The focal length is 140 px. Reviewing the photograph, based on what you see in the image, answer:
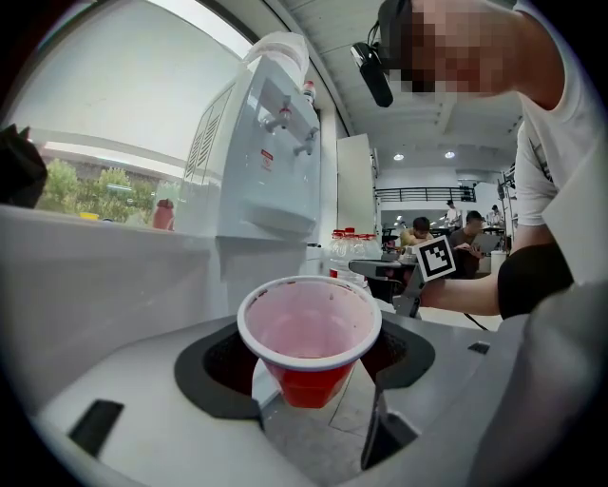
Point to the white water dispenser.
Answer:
[271, 143]

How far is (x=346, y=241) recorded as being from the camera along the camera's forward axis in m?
0.877

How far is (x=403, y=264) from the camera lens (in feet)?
0.753

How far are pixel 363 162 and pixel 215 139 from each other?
173.8cm

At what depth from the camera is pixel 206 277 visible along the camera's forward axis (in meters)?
0.159

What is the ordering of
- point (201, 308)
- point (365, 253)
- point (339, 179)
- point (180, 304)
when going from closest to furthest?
point (180, 304), point (201, 308), point (365, 253), point (339, 179)

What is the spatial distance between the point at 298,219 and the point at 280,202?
69mm

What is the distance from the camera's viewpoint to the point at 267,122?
0.255 meters

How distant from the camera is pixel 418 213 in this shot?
17.222 feet

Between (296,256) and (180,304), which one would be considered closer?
(180,304)

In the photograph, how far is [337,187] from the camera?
1.671 meters

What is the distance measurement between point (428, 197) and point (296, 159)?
286.57 inches

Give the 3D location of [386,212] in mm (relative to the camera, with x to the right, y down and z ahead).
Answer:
(3600, -1353, 5865)

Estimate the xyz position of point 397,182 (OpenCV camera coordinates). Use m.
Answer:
(3.981, -2.631, 5.337)

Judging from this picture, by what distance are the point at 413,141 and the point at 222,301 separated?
169.55 inches

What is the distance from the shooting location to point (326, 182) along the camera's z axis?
1.739m

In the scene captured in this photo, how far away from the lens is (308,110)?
1.120 ft

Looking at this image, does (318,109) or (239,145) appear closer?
(239,145)

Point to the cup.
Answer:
(310, 339)
